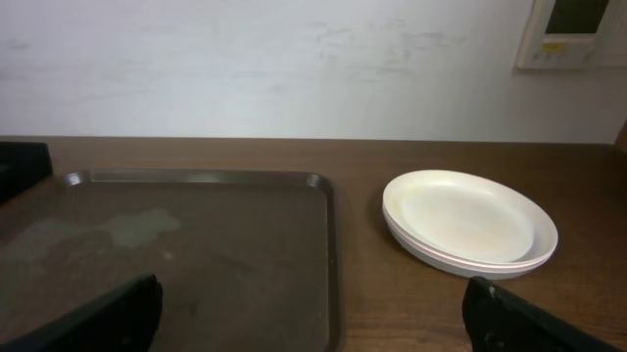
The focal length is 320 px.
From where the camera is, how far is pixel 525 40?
1.728 feet

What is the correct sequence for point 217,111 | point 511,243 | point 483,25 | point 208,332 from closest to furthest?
point 208,332, point 511,243, point 483,25, point 217,111

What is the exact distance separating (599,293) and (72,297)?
1.638 feet

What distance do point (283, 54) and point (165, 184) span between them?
0.293m

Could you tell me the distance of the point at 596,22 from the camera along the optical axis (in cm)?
50.6

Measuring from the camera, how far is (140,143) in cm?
60.3

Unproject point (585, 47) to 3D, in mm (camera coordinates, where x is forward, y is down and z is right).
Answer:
(525, -213, 458)

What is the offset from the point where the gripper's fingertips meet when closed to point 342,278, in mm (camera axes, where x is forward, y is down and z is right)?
(210, 64, 31)

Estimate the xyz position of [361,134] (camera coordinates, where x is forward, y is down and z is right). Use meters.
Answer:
(0.621, -0.079, 0.100)

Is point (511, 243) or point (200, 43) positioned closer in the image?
point (511, 243)

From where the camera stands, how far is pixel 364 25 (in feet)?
1.728

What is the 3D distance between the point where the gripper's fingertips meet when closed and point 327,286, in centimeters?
22.6

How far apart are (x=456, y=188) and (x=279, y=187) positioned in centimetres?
25.0

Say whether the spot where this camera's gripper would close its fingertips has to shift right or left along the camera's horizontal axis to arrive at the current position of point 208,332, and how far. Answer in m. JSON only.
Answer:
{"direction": "left", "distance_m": 0.085}

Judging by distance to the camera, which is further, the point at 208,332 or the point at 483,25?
the point at 483,25

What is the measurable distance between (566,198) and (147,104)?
0.713 meters

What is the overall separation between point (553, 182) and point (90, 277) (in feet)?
2.053

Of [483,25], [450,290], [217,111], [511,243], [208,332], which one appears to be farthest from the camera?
[217,111]

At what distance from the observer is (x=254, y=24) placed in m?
0.531

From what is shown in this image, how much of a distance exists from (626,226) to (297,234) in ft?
1.344

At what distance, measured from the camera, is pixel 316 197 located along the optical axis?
0.445m

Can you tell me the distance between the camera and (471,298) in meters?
0.091

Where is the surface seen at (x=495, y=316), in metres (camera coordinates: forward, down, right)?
(0.079, 0.036, 0.046)

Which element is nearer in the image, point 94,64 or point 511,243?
point 511,243

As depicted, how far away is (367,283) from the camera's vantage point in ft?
1.028

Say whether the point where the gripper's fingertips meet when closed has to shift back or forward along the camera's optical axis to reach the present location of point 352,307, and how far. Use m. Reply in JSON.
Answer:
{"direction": "forward", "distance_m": 0.193}

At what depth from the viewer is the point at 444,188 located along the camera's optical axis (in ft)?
1.458
